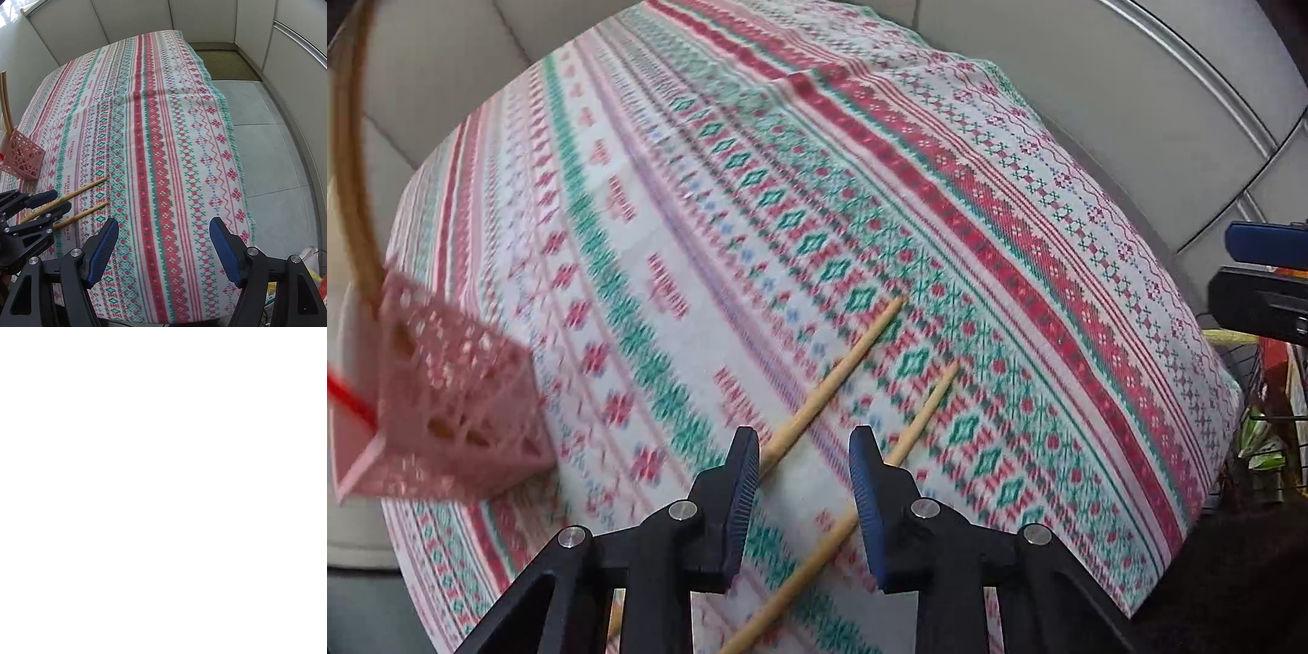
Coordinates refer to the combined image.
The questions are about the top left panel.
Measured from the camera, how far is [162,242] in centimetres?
18.6

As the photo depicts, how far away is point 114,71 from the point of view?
0.368 metres

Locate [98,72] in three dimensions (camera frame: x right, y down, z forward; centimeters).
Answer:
(-18.5, -26.9, 38.5)

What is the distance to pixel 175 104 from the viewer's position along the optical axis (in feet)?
0.881

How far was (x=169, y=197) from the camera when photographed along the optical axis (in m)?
0.209

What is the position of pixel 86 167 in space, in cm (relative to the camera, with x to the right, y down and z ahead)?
(-12.9, 0.5, 24.9)

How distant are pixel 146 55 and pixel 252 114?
0.514 meters

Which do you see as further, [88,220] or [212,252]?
[88,220]

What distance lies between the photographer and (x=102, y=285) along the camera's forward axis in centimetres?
16.9

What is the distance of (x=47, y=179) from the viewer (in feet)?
0.839

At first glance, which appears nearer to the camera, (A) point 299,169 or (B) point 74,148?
(B) point 74,148

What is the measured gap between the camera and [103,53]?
44.7 cm

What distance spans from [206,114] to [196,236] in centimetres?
18.9

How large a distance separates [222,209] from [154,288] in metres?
0.137

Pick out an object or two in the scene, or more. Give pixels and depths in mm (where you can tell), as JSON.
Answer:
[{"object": "pink lattice basket", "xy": [23, 158]}, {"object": "grey floor", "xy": [268, 141], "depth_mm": 558}, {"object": "wire rack", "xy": [264, 318]}]

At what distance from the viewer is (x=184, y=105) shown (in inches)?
10.41

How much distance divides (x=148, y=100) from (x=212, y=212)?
22.3 centimetres

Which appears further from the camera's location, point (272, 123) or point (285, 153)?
point (272, 123)
